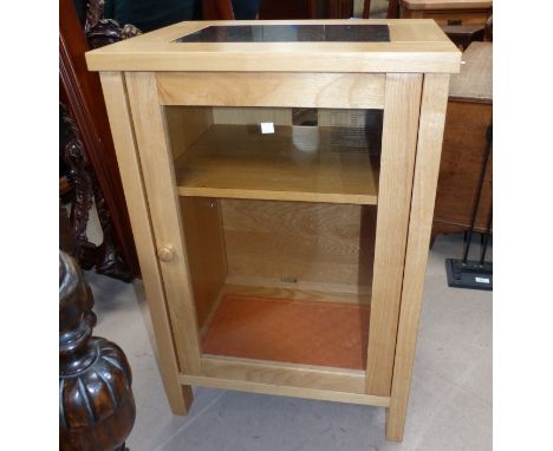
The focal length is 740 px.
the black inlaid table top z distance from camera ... 120.0 cm
